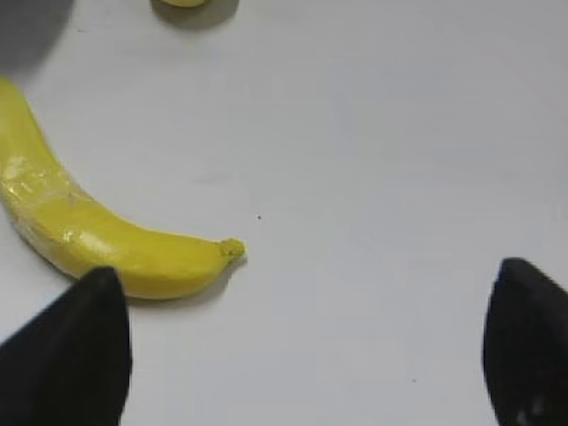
Please report the distance between the lens and the spot at (321, 3). [millimetres] -> 525
Say the depth of the spot at (2, 270). [millimetres] -> 379
What depth does the camera see the banana located at (63, 215) at (millimetres)? -> 365
If you measured from the camera, would the spot at (78, 293) or the spot at (556, 152) be closer? -> spot at (78, 293)
is the spot at (482, 208) closer than 300 mm to the camera -> No.
Estimate how far from the lens the spot at (232, 253) is. [millimetres] -> 375
How far from the camera would you say the spot at (193, 311) is (millimetres)? -> 372
